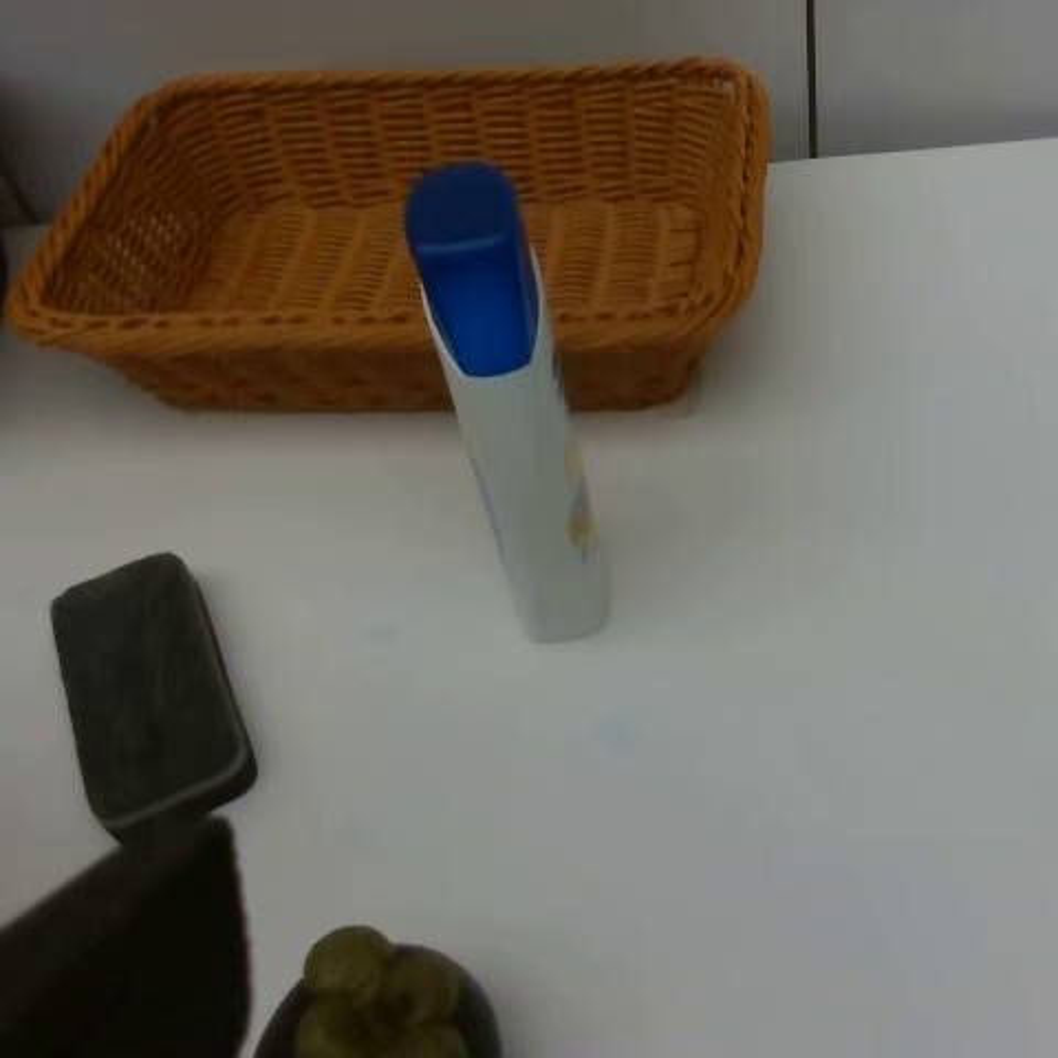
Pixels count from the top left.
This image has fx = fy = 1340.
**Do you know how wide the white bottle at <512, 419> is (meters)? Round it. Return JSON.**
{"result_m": 0.03}

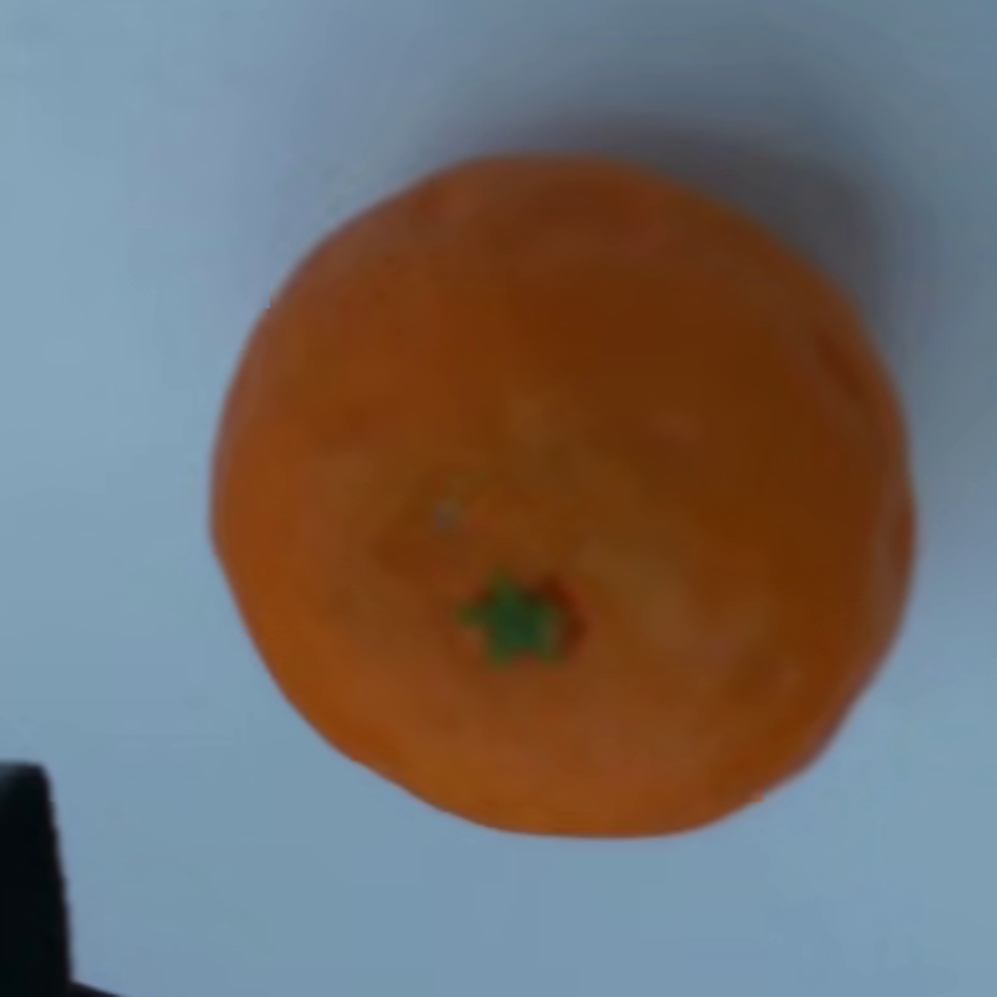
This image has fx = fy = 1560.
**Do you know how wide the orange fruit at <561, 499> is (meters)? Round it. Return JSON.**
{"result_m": 0.07}

